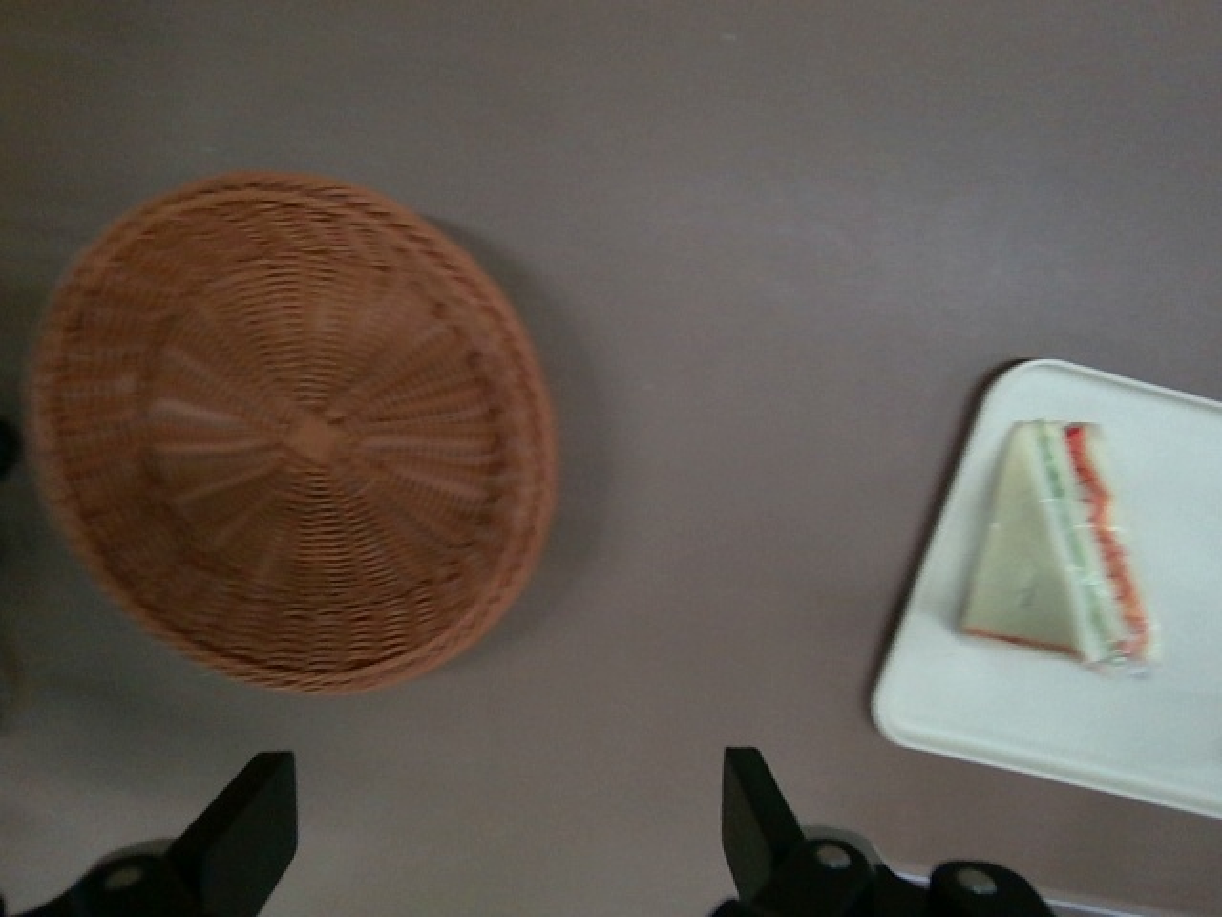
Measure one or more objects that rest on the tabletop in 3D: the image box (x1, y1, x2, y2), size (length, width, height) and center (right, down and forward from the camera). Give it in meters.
1. brown wicker basket: [31, 174, 556, 692]; [0.288, 0.271, 0.053]; [-0.172, -0.011, 0.434] m

